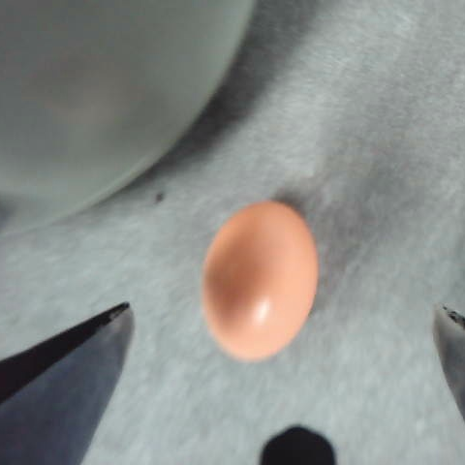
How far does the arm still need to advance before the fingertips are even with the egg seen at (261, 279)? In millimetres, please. ~23mm
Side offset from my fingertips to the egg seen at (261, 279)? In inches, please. 0.4in to the left
